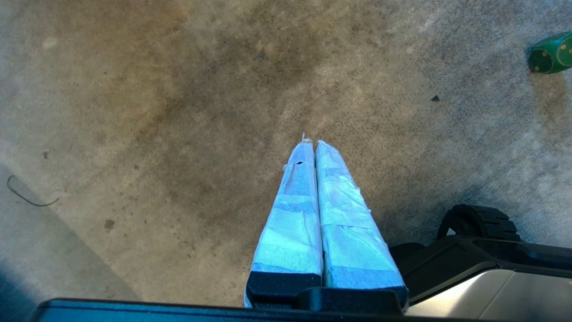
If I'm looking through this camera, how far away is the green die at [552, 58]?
17.5 in
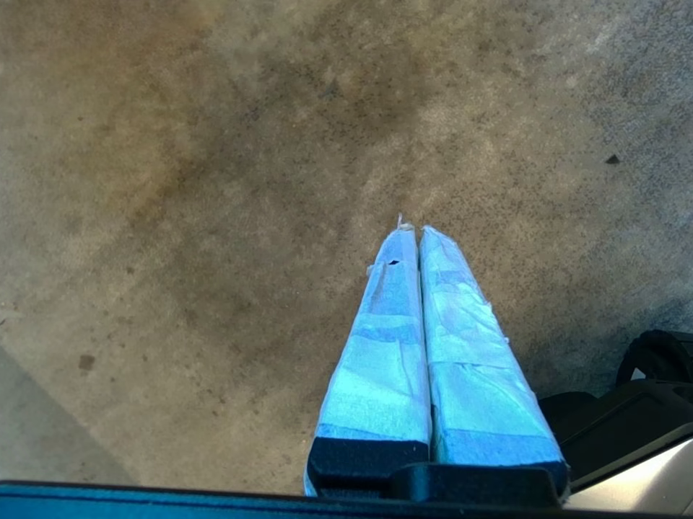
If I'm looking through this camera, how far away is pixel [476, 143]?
19.7 in
